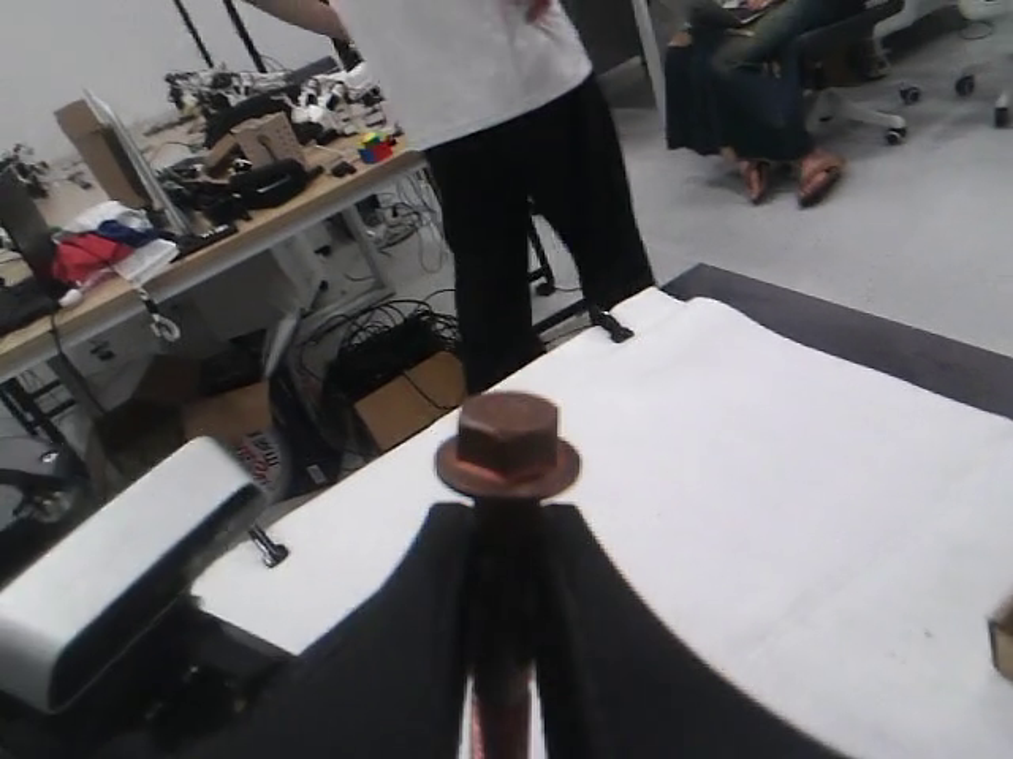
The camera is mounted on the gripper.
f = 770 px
Of the rusty brown bolt and the box seen at (92, 138), which object has the smaller physical size?
rusty brown bolt
Along the camera's axes, how far is it from the box seen at (92, 138) to the rusty brown bolt seen at (508, 451) in each of left/right, up/down and forward/back? (in cm)
98.2 right, 50.2 down and 174.5 back
